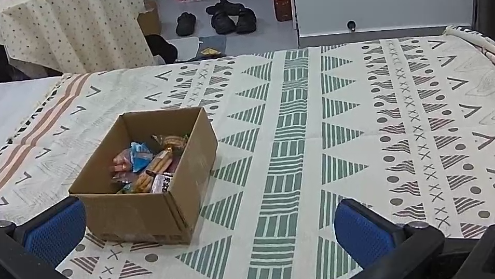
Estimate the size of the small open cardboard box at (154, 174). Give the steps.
Actual size ≈ 18.2 cm
Edges: (81, 170), (209, 177)
Size in pixels = √((209 − 81)² + (177 − 170)²) = 128 px
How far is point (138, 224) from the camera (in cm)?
47.0
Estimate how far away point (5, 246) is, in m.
0.075
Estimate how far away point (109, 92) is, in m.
0.943
